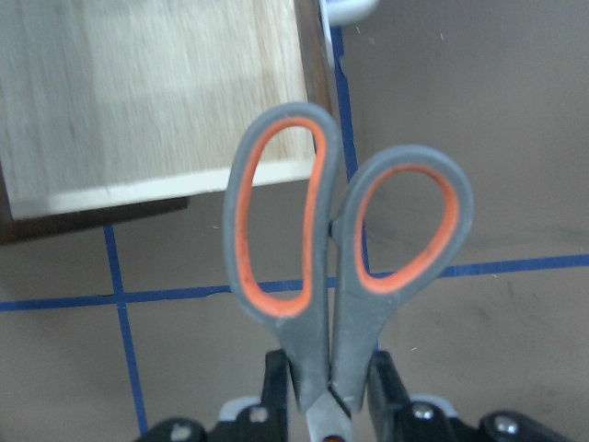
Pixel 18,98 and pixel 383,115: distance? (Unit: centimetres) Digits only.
26.9
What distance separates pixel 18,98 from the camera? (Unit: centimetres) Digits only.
27.6
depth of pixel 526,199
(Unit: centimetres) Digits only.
35.3
